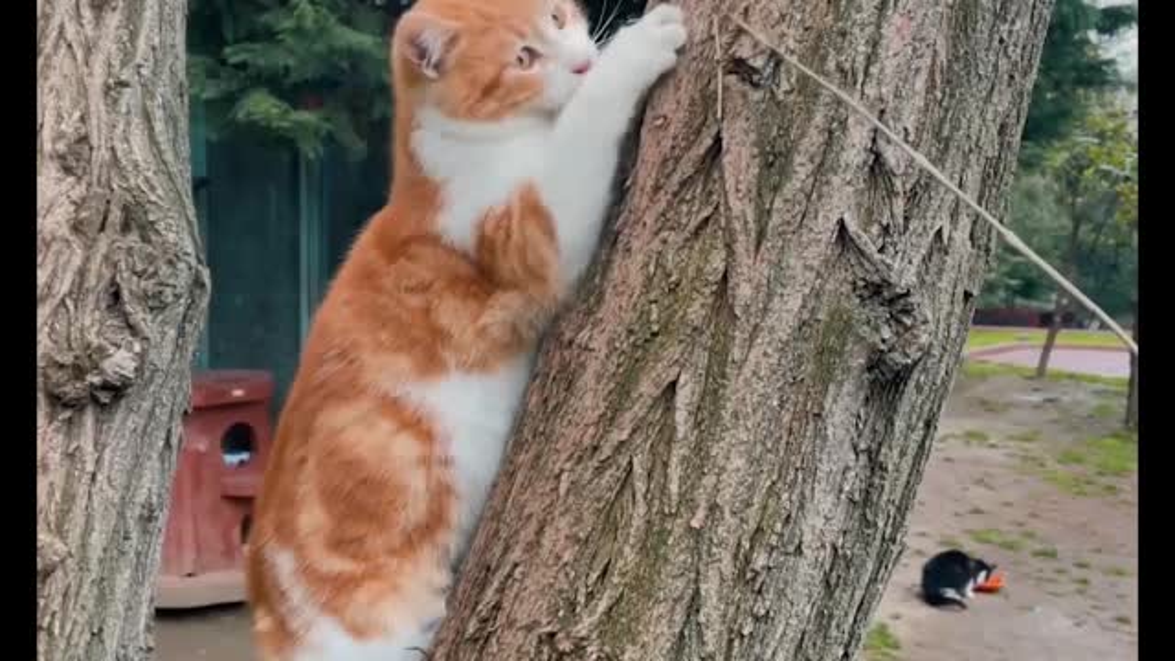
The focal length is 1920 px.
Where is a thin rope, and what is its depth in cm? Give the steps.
Position in the image: (951, 188)
Opposite edges: (727, 15), (1135, 346)
Apparent size = sqrt((1135 - 727)^2 + (346 - 15)^2) = 525 px
True size ≈ 45.0 cm
Depth = focal length * true size / apparent size = 1920 * 45.0 / 525 = 164.6 cm
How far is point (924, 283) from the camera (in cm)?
168.7
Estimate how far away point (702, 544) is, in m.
1.666
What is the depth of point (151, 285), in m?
1.920
